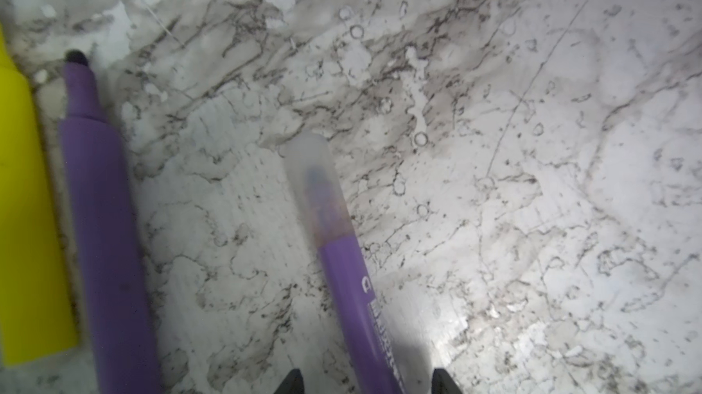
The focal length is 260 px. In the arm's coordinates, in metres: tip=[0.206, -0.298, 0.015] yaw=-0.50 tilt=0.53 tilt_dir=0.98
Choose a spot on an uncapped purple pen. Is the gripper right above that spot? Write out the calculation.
Uncapped purple pen: at (107, 257)
Spot straight below the gripper: (365, 380)
Error right in the image ≈ -0.087 m
Error up in the image ≈ 0.042 m
Image right, in the arm's axes = (cos(yaw), sin(yaw)) = (cos(-0.50), sin(-0.50)) = (0.878, -0.479)
Image up, in the arm's axes = (-sin(yaw), cos(yaw)) = (0.479, 0.878)
Move = error right · image right + error up · image up = -0.087 · (0.878, -0.479) + 0.042 · (0.479, 0.878) = (-0.056, 0.079) m
Target = tip + move = (0.206, -0.298) + (-0.056, 0.079) = (0.150, -0.219) m
Length of the move = √((-0.056)² + 0.079²) = 0.097 m
Lined up (within 0.02 m)? 0.097 ≥ 0.02, so no
